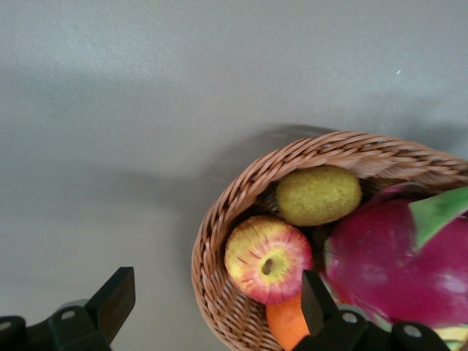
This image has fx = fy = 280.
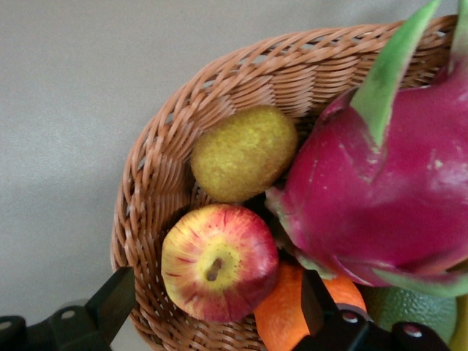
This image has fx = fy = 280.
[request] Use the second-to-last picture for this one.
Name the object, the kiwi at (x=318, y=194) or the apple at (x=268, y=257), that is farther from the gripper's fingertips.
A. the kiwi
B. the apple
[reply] A
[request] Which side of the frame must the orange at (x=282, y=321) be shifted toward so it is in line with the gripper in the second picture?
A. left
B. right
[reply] A
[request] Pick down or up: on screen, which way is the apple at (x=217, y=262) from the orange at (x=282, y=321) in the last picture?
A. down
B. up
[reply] B
